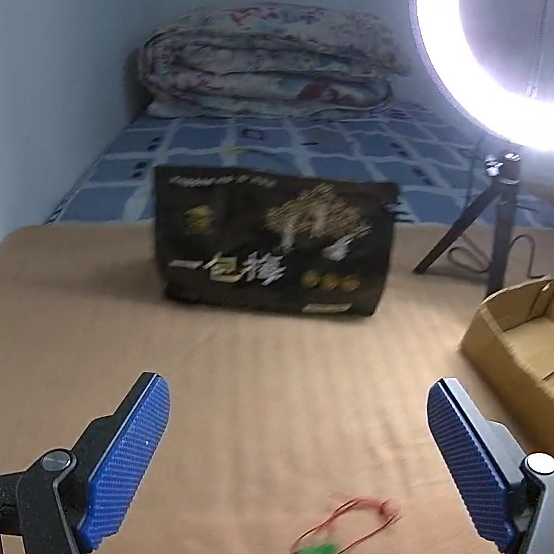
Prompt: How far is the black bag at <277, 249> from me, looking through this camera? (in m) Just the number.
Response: 0.391

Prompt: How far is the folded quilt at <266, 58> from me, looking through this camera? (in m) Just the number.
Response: 0.946

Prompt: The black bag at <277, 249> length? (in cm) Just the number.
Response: 23.5

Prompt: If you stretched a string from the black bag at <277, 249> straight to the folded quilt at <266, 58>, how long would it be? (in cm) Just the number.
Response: 78.2

